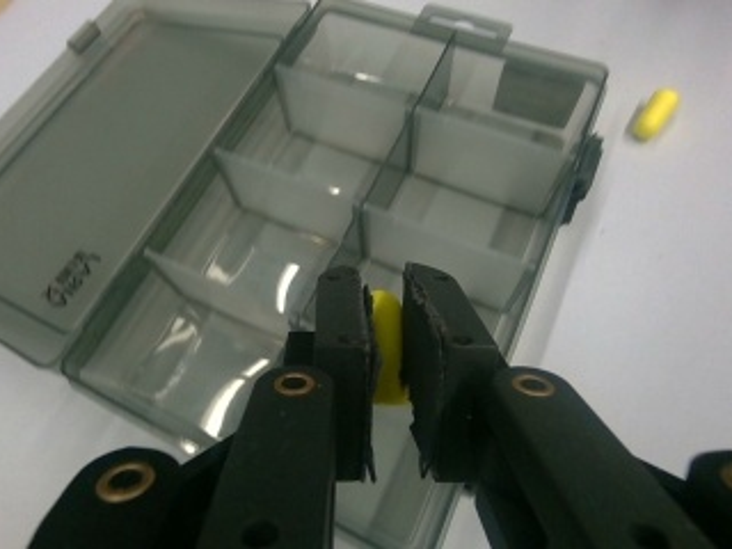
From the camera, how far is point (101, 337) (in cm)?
17.3

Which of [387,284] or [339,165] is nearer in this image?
[387,284]

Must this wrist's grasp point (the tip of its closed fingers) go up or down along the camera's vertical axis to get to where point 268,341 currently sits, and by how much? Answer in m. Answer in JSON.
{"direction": "down", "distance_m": 0.020}

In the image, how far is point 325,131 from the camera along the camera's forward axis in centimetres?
23.3

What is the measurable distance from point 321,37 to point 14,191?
0.557 feet

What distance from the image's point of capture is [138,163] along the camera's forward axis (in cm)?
24.1

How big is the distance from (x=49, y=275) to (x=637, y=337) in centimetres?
24.7

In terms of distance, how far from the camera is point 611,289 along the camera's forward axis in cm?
21.0

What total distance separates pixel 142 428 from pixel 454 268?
13.5cm

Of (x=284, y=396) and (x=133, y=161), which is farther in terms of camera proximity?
(x=133, y=161)

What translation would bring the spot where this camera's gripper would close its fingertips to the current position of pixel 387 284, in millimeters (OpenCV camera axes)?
(6, -3, 97)

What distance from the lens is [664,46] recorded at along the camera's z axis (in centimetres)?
26.5

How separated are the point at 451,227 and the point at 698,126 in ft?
0.43

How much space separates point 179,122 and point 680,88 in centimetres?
25.2

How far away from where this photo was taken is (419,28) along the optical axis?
22.1 centimetres

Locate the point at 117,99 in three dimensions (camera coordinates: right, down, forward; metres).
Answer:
(-0.134, -0.094, 0.259)

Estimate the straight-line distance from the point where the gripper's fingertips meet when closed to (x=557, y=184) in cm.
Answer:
11.6

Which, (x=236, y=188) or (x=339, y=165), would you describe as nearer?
(x=236, y=188)

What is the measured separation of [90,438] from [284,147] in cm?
15.3

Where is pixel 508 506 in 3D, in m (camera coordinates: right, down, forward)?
(0.018, 0.030, 0.065)

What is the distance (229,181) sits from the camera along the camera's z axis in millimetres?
206

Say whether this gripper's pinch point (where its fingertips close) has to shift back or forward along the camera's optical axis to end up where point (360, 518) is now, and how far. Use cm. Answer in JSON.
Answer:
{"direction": "forward", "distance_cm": 6.1}

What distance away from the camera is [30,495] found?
0.18m

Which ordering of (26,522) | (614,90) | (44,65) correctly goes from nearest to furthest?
(26,522) < (614,90) < (44,65)

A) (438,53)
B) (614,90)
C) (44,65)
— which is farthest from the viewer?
(44,65)

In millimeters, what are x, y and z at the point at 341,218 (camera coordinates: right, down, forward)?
(-10, -22, 197)

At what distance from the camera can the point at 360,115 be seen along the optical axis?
0.21 m
